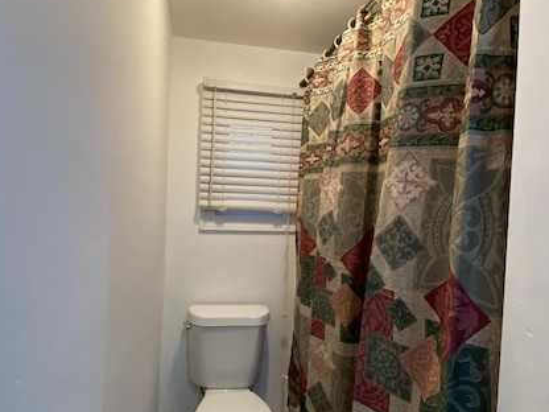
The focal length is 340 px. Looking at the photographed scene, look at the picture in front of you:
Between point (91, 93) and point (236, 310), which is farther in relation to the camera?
point (236, 310)

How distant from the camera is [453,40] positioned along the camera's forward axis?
2.79 feet

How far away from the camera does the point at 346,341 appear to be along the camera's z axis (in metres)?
1.16

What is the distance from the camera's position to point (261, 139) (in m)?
1.87

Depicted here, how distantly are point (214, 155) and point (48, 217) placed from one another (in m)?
1.39

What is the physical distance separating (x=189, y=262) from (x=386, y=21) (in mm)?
1388

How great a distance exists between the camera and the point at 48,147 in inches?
17.6

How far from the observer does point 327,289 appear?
50.2 inches

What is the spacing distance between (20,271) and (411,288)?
2.70 feet

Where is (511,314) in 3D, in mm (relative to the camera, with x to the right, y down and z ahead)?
(374, 174, 559)

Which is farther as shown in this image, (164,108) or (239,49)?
(239,49)

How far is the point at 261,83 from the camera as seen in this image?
1895 mm

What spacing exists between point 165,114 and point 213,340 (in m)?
1.11

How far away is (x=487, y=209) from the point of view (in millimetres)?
718

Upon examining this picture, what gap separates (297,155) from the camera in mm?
1924

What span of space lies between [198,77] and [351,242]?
1.23 m

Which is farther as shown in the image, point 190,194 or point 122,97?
point 190,194

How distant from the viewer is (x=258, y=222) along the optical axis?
189cm

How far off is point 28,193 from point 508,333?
725mm

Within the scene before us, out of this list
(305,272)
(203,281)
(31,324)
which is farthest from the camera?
(203,281)

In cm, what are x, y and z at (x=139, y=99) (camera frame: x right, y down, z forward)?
(-39, -30, 96)

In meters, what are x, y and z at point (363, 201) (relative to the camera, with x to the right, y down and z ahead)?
(0.30, -0.01, 1.18)

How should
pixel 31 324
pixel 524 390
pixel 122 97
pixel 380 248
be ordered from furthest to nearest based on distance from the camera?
1. pixel 380 248
2. pixel 122 97
3. pixel 524 390
4. pixel 31 324
